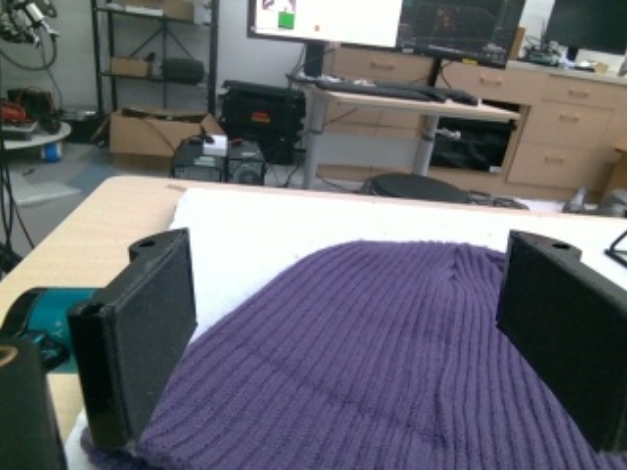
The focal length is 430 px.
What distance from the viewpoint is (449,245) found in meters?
0.305

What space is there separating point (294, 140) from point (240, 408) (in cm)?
274.7

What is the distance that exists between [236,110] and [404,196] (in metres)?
1.848

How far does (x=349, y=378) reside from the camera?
206 mm

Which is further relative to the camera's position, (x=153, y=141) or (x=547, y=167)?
(x=547, y=167)

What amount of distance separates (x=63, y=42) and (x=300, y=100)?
160.1cm

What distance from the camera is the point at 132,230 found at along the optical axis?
36.6 centimetres

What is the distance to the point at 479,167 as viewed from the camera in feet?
9.473

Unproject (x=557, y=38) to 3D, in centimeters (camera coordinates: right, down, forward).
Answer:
(166.8, -134.9, 292.0)

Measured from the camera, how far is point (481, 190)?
2.923m

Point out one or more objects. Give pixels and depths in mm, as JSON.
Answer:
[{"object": "beanie", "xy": [381, 343], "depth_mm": 228}]

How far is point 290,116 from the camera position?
9.082 feet

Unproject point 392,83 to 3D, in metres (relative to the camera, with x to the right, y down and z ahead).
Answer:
(0.358, -0.689, 1.933)

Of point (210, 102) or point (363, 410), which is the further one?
point (210, 102)

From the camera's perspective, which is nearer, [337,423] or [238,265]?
[337,423]

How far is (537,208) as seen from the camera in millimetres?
2675

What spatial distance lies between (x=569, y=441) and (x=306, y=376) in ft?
0.381

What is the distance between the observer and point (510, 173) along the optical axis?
9.461ft
